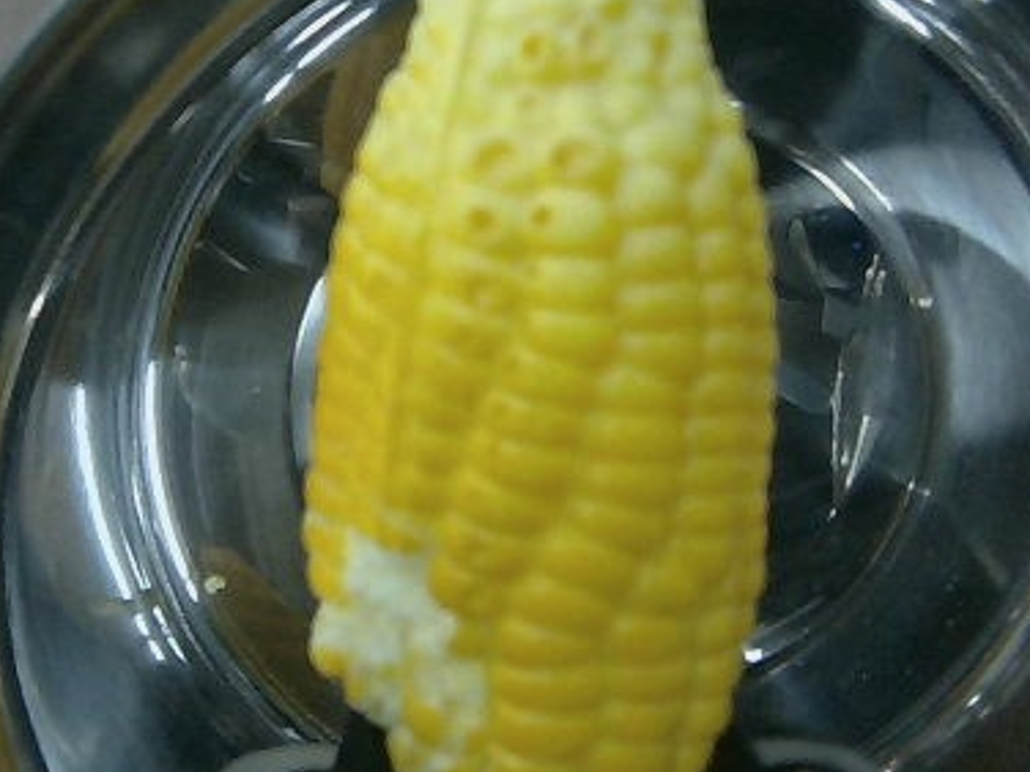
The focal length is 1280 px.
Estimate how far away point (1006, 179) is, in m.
0.24
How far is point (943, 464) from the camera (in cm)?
26.4
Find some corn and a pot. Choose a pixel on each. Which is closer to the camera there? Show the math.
Corn: at (538, 494), depth ~ 10.8 cm
Pot: at (1025, 61), depth ~ 22.0 cm
Depths: 10.8 < 22.0
Answer: corn
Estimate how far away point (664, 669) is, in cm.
11.3
